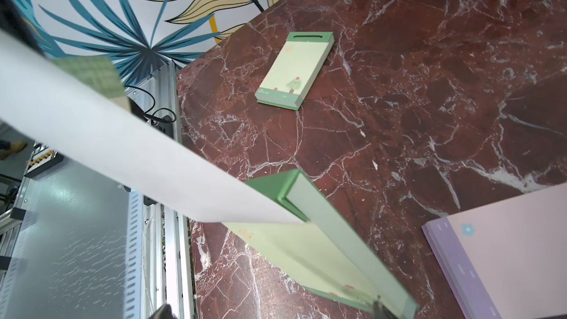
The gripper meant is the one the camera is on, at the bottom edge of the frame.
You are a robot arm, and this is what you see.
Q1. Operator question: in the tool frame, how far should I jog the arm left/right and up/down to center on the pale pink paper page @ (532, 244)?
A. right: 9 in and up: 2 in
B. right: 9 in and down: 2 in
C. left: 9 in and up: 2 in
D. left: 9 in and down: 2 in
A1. B. right: 9 in and down: 2 in

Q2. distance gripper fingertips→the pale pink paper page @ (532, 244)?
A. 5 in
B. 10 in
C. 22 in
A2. B. 10 in

